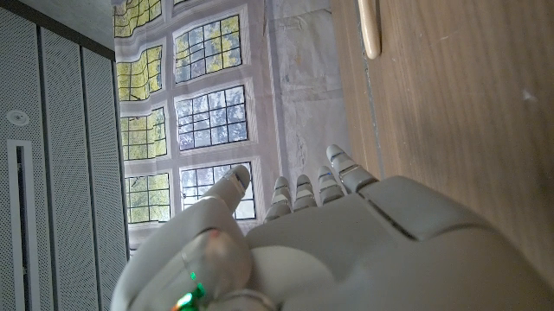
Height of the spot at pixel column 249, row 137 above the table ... 0.290 m
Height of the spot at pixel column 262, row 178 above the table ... 0.264 m
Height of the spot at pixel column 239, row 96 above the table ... 0.311 m
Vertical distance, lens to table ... 0.089 m
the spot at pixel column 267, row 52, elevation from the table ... 0.203 m
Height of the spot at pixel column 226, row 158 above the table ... 0.378 m
